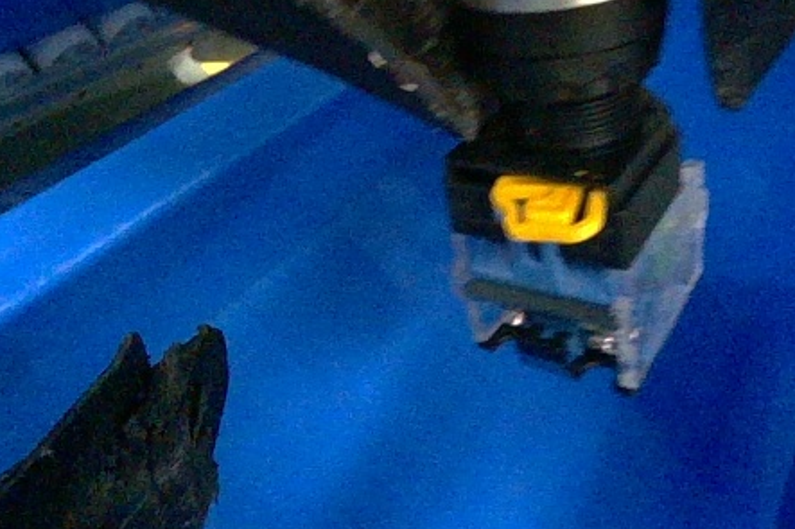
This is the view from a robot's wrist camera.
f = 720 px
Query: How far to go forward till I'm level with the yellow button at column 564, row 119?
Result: 1.0 centimetres.
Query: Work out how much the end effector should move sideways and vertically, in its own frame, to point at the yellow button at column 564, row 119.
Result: Right by 0.4 centimetres, then up by 3.2 centimetres.
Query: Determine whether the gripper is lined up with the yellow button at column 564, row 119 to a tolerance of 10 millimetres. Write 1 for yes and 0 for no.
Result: 0
